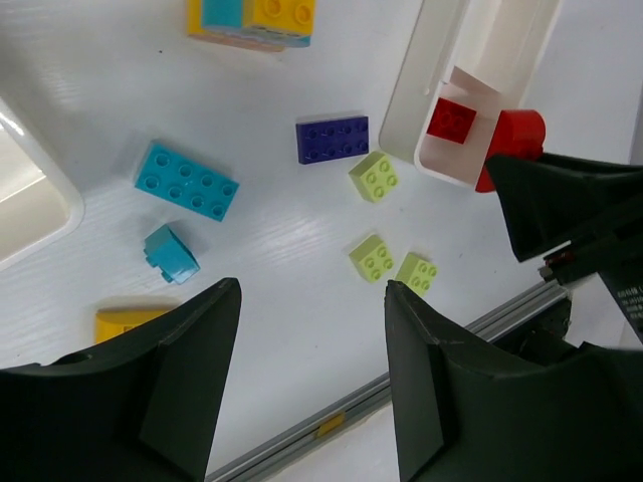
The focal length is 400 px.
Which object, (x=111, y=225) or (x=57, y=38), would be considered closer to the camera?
(x=57, y=38)

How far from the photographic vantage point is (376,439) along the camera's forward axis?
1.608 ft

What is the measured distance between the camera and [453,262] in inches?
18.05

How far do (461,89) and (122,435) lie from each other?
39.5 cm

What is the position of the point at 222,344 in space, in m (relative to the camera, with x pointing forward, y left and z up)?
(0.126, 0.032, -0.032)

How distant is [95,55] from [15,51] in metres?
0.039

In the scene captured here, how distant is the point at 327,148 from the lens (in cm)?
31.9

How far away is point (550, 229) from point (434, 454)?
21.9cm

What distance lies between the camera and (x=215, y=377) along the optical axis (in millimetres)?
119

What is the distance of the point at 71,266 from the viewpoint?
0.267m

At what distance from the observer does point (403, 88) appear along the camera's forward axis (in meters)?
0.332

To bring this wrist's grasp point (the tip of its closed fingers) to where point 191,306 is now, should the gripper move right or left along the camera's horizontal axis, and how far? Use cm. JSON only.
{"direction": "left", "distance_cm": 3.1}

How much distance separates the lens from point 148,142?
265mm

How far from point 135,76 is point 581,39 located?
47.0cm

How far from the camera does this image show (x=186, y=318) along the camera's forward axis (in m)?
0.101

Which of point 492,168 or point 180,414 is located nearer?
point 180,414

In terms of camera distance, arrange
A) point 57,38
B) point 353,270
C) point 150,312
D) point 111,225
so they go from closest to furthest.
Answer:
1. point 57,38
2. point 111,225
3. point 150,312
4. point 353,270

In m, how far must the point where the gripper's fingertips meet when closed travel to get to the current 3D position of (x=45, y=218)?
0.134

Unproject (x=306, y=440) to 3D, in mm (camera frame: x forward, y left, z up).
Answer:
(438, 16, -219)

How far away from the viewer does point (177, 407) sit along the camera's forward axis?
0.090 m

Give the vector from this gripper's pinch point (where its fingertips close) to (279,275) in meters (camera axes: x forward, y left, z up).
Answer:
(0.201, 0.031, -0.011)

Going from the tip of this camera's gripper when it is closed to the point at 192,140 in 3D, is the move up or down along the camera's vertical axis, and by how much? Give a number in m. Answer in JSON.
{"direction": "up", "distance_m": 0.091}

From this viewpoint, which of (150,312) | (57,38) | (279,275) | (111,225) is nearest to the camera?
(57,38)

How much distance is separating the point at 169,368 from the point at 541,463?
0.071 meters

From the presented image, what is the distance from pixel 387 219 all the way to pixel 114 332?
0.254m

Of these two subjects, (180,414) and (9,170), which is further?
(9,170)

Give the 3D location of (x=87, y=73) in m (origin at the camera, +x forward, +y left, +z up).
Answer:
(0.236, 0.142, 0.104)
